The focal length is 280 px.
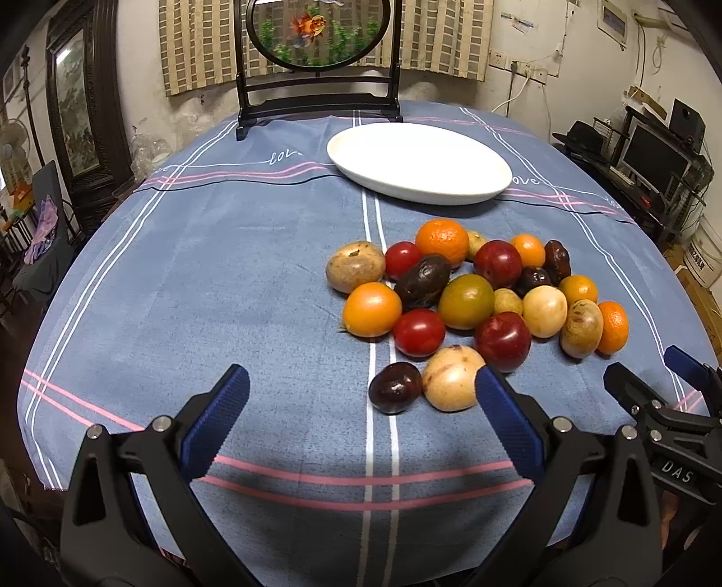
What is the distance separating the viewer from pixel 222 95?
0.950 m

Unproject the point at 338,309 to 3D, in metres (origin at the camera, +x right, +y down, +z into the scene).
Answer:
(-0.016, 0.017, 0.201)

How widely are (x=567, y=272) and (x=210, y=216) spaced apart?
380 millimetres

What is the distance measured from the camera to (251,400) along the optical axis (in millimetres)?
151

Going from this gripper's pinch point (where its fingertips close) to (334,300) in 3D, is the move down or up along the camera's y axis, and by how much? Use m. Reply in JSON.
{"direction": "up", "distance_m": 0.024}

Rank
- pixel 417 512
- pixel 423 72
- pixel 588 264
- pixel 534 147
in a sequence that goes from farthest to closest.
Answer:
pixel 423 72, pixel 534 147, pixel 588 264, pixel 417 512

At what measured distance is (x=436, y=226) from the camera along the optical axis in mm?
216

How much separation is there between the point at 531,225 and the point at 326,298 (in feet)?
0.845

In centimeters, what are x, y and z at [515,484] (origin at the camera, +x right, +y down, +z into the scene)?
(8.6, 11.0, 10.7)

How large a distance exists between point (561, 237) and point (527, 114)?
124.3 cm

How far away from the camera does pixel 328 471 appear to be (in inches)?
4.78

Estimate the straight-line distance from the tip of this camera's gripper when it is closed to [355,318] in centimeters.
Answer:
4.4

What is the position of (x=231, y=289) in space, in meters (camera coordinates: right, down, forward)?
(-0.106, 0.002, 0.211)

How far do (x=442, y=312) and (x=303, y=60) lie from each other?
591 millimetres

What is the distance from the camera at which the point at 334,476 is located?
0.390 ft

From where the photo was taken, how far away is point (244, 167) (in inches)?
14.30

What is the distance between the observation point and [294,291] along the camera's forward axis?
8.32 inches

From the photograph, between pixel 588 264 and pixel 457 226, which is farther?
pixel 588 264

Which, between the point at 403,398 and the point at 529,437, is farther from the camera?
the point at 403,398

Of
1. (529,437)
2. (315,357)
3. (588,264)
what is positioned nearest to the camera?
(529,437)

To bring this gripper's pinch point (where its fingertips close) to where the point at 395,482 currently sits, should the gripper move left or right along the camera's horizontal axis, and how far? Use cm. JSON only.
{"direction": "right", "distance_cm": 1.8}

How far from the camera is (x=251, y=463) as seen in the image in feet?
0.396

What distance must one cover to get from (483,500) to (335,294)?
174 millimetres

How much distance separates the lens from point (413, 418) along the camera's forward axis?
0.478ft

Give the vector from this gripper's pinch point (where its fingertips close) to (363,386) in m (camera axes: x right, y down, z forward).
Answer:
(0.002, 0.026, 0.031)

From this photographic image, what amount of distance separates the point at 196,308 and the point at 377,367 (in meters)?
0.150
